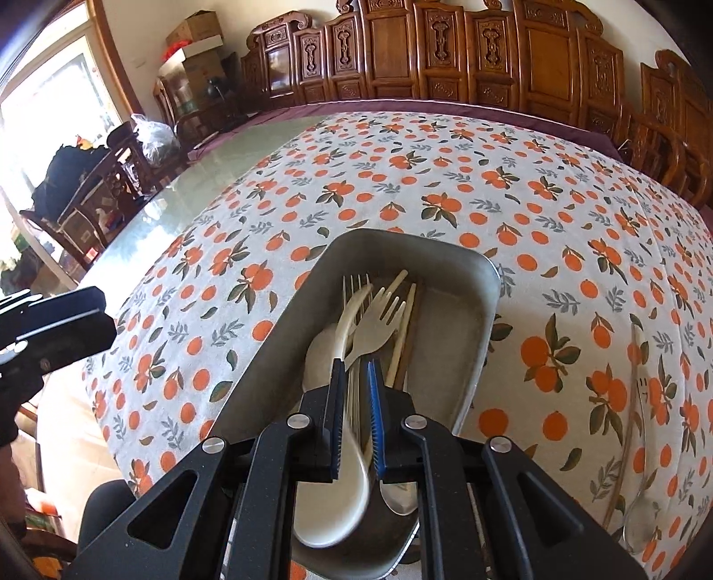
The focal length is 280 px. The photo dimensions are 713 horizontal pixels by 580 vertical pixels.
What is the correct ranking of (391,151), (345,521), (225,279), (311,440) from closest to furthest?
(311,440)
(345,521)
(225,279)
(391,151)

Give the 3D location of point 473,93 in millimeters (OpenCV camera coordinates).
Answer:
(498, -872, 825)

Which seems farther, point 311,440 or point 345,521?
point 345,521

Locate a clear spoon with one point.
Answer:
(634, 528)

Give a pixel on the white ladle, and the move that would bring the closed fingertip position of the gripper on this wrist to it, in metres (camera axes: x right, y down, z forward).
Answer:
(332, 500), offset (-0.015, 0.085, 0.006)

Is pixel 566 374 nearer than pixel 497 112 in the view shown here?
Yes

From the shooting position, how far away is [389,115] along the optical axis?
52.4 cm

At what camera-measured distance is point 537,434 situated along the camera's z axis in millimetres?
139

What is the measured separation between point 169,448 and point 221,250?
24.6cm

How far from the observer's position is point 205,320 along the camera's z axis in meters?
0.257

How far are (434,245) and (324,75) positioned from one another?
147.5 cm

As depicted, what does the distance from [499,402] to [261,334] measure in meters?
0.199

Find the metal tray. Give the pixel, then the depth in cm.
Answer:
(445, 321), 20.3 cm

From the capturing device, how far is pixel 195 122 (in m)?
1.178

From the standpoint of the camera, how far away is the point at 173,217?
0.441 m

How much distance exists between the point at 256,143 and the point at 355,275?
58.1 centimetres

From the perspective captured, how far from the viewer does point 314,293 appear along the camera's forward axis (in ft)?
0.637

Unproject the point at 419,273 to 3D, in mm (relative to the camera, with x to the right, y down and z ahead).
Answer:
(51, -22, 213)

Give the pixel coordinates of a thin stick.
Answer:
[621,471]

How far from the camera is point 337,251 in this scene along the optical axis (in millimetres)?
202

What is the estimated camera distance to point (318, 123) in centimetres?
57.0
